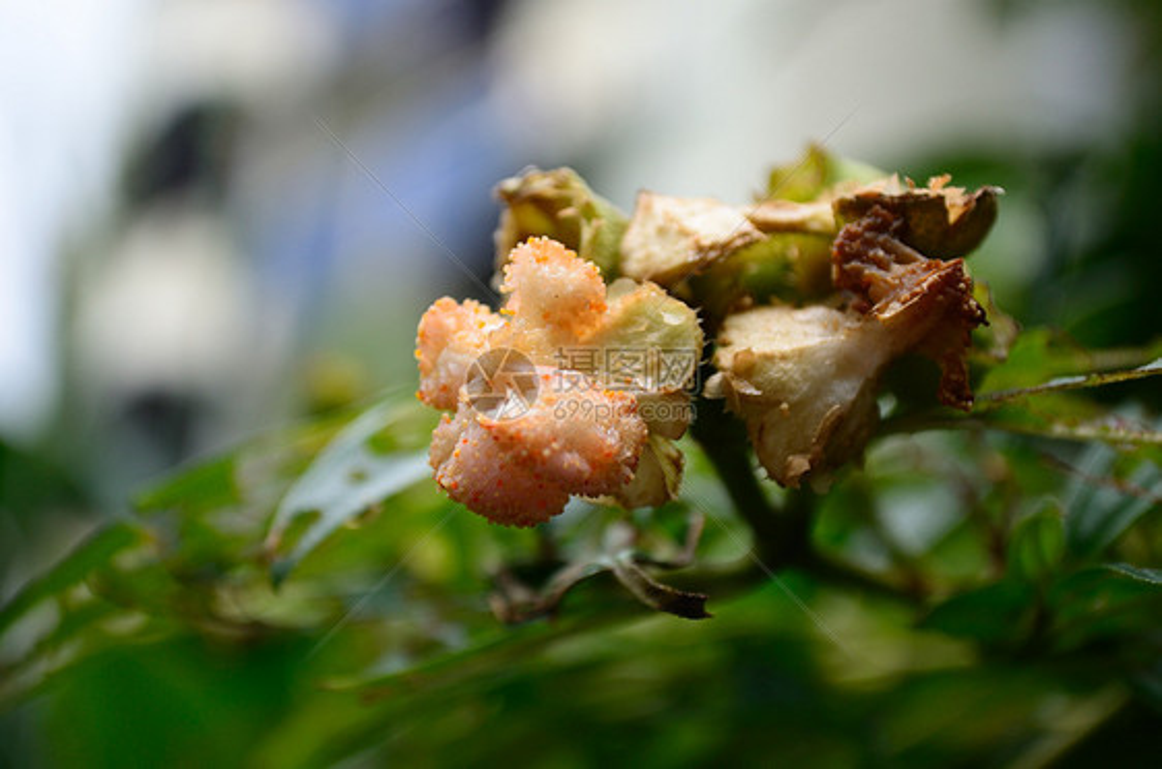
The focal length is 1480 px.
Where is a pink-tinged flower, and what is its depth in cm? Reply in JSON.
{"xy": [546, 400], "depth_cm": 13.2}
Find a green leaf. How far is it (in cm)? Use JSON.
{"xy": [346, 484], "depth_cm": 17.3}
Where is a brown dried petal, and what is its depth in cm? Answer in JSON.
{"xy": [929, 213], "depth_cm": 14.4}
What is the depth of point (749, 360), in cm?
14.0
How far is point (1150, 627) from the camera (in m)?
0.174
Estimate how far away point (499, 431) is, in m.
0.130
